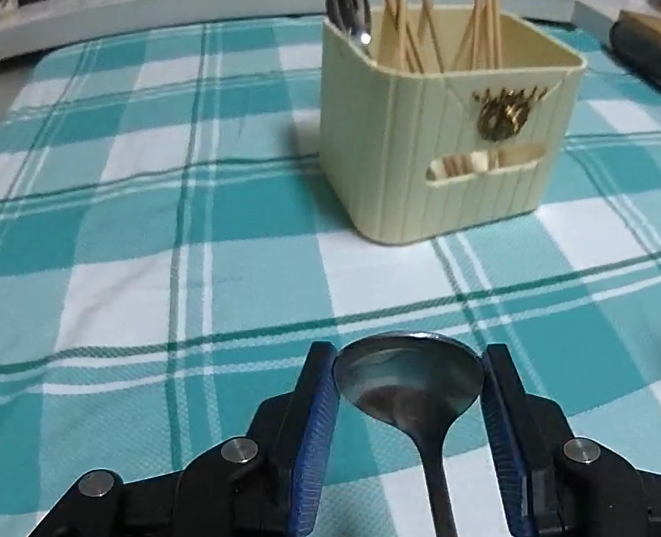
Depth reading at the spot at <65, 124>? No need to be exact. The distance between the camera and the spot at <65, 124> comes out to 45 cm.
Of the spot at <202, 508> and the steel spoon near <411, 391>, which sits deeper in the scene? When the spot at <202, 508> and the steel spoon near <411, 391> are compared by camera distance, the farther is the steel spoon near <411, 391>.
Work out how far the spot at <269, 99> is from the camera's viewpoint. No need to be exact. The distance from the camera to the spot at <269, 99> is 48 cm.
Give the depth of the spot at <135, 272> relative to the camera. No need to be exact. From the look of it, the spot at <135, 272> is 31 cm from the camera.
